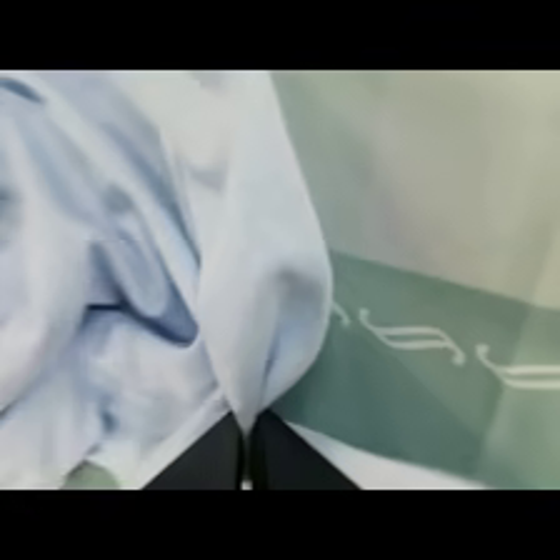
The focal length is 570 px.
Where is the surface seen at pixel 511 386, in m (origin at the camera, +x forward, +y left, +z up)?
(0.164, -0.077, -0.021)

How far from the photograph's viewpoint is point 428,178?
153 millimetres

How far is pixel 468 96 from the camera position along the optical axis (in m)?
0.140

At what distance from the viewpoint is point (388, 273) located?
17.3 centimetres

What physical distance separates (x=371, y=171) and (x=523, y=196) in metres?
0.040

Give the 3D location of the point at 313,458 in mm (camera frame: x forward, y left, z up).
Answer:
(149, -18, -38)

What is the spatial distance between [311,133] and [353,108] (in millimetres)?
16

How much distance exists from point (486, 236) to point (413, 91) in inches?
1.65

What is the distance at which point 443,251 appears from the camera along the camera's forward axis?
160mm

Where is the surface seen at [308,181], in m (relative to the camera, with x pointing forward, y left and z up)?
(0.175, -0.020, 0.040)

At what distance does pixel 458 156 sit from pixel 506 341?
0.175ft

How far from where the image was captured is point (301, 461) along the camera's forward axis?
0.147 meters

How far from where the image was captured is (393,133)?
0.153m

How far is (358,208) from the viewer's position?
169 mm

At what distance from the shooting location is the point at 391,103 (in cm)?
15.1

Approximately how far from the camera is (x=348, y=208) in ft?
0.560

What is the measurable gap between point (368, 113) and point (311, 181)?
2.7 cm

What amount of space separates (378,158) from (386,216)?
1.7 centimetres
